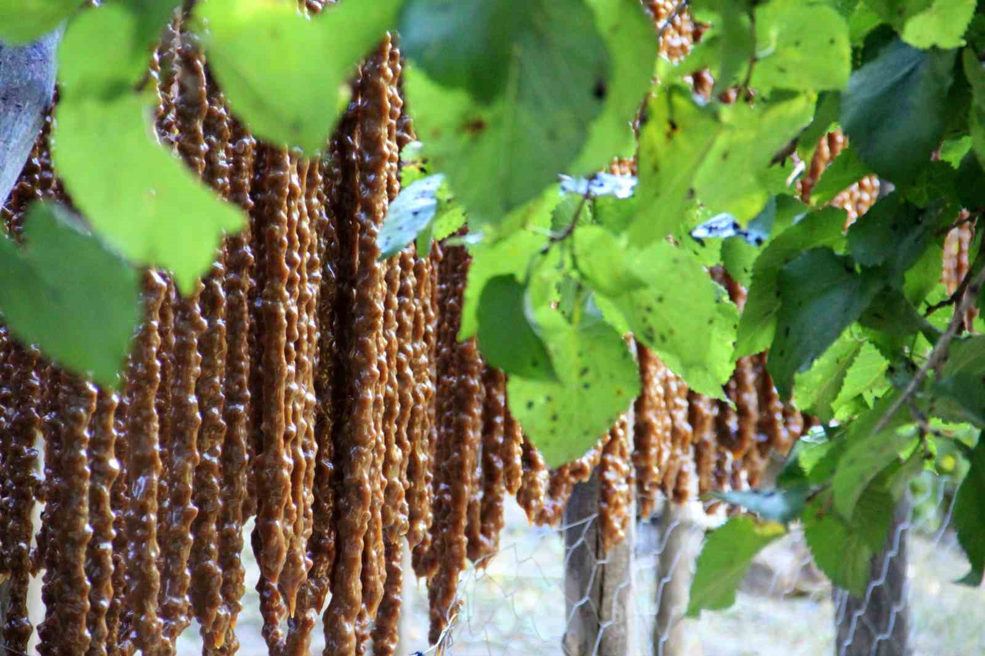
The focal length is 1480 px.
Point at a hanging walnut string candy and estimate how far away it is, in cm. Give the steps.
Location: (236, 401)
Endpoints: (221, 645), (244, 133)
Apparent size = √((244 - 221)² + (645 - 133)²) = 513 px
Physical size ≈ 54.4 cm
Depth = focal length · physical size / apparent size = 1480 · 54.4 / 513 = 156.9 cm
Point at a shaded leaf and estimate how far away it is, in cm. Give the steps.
Location: (897, 108)
Endpoints: (879, 173), (915, 48)
Apparent size = √((915 - 879)² + (173 - 48)²) = 130 px
Physical size ≈ 7.6 cm
Depth = focal length · physical size / apparent size = 1480 · 7.6 / 130 = 86.5 cm
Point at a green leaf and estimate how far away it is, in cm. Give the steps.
Location: (139, 188)
Endpoints: (58, 103), (210, 263)
Apparent size = √((210 - 58)² + (263 - 103)²) = 221 px
Physical size ≈ 8.5 cm
Depth = focal length · physical size / apparent size = 1480 · 8.5 / 221 = 56.9 cm
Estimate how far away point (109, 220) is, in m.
0.57
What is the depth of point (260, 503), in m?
1.59
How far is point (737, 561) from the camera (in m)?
0.76
